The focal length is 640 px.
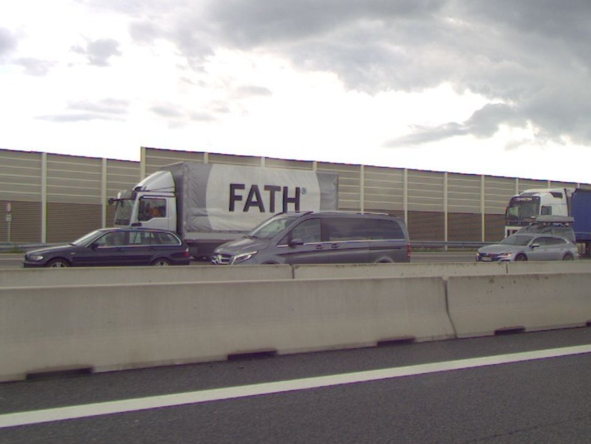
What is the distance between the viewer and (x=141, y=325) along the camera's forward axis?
646 centimetres

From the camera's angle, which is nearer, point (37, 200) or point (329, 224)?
point (329, 224)

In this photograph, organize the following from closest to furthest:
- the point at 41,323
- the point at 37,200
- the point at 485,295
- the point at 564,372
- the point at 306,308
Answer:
the point at 41,323, the point at 564,372, the point at 306,308, the point at 485,295, the point at 37,200

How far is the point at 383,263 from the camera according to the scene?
13.6 m

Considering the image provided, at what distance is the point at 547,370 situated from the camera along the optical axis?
635 cm

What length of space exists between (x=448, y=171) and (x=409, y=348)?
44.2m

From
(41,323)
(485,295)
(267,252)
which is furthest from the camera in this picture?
(267,252)

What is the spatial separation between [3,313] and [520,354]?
16.6ft

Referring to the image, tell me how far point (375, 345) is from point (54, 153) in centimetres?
3755

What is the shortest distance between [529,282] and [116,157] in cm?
4076

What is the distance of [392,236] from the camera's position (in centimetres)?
1614

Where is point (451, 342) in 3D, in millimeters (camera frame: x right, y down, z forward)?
(1920, 1416, 7852)

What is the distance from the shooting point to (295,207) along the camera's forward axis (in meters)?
23.4

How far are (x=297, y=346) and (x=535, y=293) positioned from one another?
103 inches

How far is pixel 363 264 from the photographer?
44.0ft

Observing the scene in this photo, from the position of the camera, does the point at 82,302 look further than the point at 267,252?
No

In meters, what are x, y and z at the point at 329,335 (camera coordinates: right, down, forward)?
(0.40, 1.28, 7.51)

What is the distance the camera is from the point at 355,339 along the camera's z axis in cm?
763

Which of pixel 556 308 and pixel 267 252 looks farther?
pixel 267 252

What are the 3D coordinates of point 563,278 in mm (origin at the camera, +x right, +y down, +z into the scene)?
(2347, 478, 5616)

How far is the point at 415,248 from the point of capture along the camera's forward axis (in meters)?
16.5

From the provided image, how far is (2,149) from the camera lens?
38.8 m

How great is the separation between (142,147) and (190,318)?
106ft
